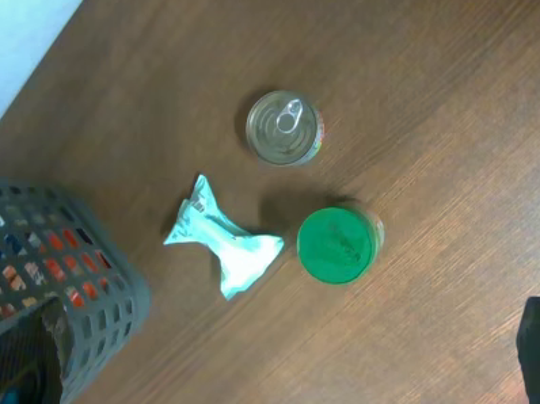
Before grasping the container seen at (x=284, y=119), should you move the gripper right? nope
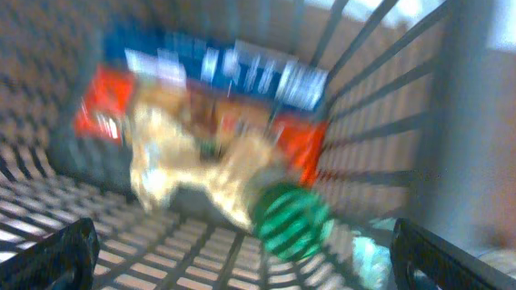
Before grasping the green lid seen at (x=292, y=221), should you move the gripper right? yep
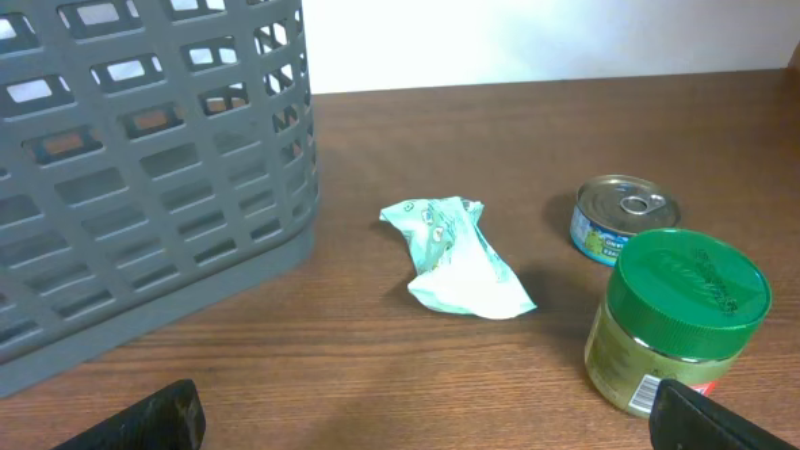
Before grasping the green lid seen at (x=686, y=288), should you move the gripper right? yep
